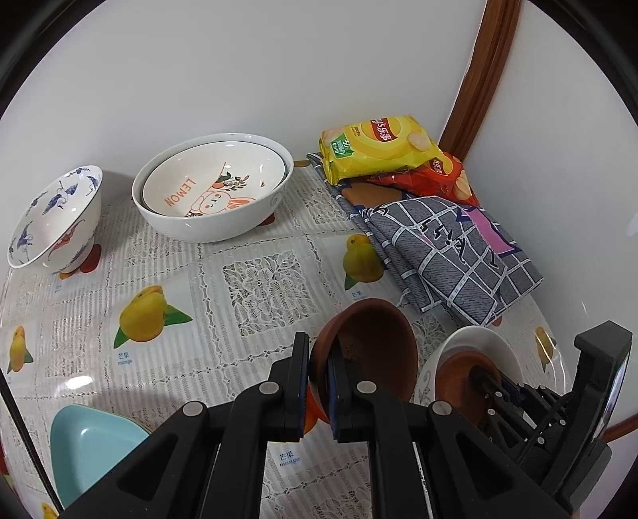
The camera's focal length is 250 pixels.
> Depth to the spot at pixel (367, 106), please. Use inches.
14.2
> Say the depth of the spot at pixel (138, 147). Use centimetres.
25.4
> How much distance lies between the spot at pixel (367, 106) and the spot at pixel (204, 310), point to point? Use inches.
16.7
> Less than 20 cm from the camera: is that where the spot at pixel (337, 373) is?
Yes
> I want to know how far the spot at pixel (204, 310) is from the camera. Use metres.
0.217
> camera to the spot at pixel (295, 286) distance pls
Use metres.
0.251
